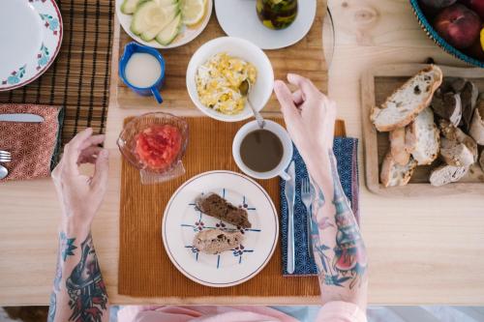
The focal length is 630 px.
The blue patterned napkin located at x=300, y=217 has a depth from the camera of 116.8 cm.
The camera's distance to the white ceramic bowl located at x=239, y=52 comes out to 114.9 cm.
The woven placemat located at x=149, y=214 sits 116.4 cm from the camera.
